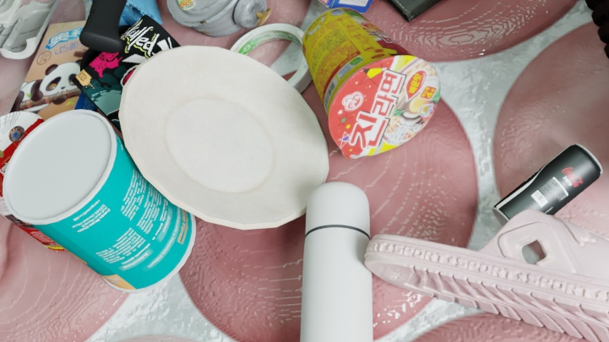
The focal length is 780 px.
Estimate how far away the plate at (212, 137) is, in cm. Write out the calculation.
Edge pixels: (121, 137), (325, 138)
Physical size ≈ 17.5 cm
Size in pixels = √((325 − 121)² + (138 − 137)²) = 204 px
Distance from the camera = focal length × physical size ÷ size in pixels = 780 × 17.5 ÷ 204 = 66.9 cm
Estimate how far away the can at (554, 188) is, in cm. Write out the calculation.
Edge pixels: (503, 224), (591, 153)
Physical size ≈ 8.4 cm
Size in pixels = √((591 − 503)² + (224 − 153)²) = 113 px
Distance from the camera = focal length × physical size ÷ size in pixels = 780 × 8.4 ÷ 113 = 58.0 cm
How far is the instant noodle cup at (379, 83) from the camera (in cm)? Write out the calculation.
Edge pixels: (336, 8), (383, 152)
Physical size ≈ 13.3 cm
Size in pixels = √((383 − 336)² + (152 − 8)²) = 151 px
Distance from the camera = focal length × physical size ÷ size in pixels = 780 × 13.3 ÷ 151 = 68.7 cm
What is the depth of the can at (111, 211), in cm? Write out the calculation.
Edge pixels: (28, 132), (159, 283)
Physical size ≈ 16.8 cm
Size in pixels = √((159 − 28)² + (283 − 132)²) = 200 px
Distance from the camera = focal length × physical size ÷ size in pixels = 780 × 16.8 ÷ 200 = 65.5 cm
